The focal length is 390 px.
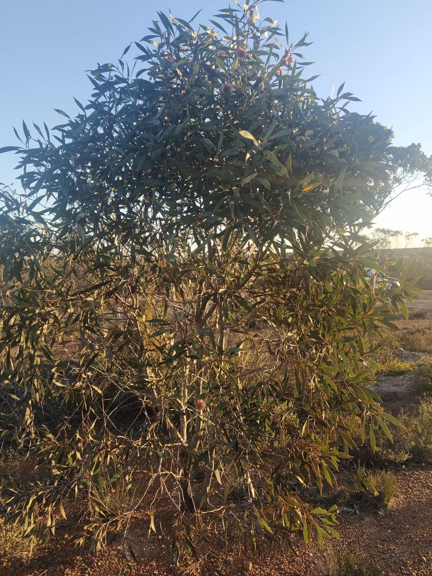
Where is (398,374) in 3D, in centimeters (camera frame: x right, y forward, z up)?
(329, 700, -156)

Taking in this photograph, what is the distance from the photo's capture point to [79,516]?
2.94 metres

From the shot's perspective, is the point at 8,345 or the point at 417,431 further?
the point at 417,431

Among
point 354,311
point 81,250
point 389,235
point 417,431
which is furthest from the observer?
point 389,235

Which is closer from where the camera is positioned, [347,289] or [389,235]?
[347,289]

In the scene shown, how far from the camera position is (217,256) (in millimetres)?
2294

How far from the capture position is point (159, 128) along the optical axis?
6.54 ft

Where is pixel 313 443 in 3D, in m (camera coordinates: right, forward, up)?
(0.53, 2.13, -0.85)

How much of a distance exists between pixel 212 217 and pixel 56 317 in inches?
43.9

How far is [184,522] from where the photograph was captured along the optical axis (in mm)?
2301

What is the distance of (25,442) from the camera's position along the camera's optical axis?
14.8 ft

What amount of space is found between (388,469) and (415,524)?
2.77ft

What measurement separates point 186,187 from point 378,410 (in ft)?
5.07

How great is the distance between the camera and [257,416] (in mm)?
2623

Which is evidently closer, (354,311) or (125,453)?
(354,311)

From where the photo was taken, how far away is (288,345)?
220cm

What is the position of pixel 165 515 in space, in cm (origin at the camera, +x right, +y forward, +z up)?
(-41, 317, -185)

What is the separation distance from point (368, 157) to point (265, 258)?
799 millimetres

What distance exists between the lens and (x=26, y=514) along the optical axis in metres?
2.33

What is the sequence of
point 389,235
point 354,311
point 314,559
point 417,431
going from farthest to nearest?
point 389,235 → point 417,431 → point 314,559 → point 354,311

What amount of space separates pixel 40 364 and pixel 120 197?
1.09 meters

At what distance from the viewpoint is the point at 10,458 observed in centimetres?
378

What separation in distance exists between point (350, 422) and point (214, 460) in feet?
2.59
